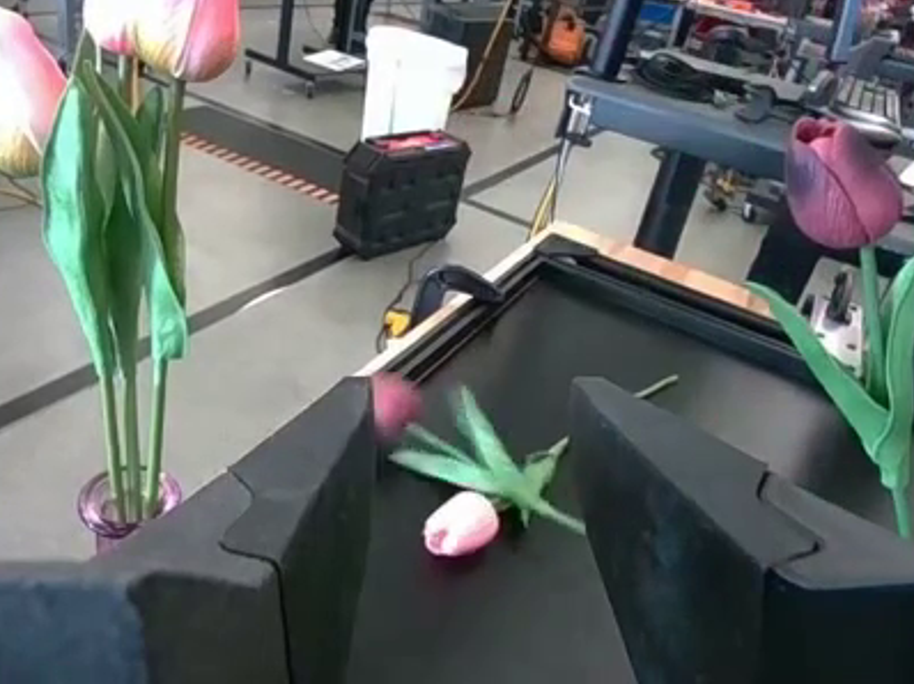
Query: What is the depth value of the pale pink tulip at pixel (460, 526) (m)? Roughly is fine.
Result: 0.44 m or so.
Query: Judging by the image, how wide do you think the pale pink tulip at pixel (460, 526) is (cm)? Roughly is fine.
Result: It measures about 4 cm.
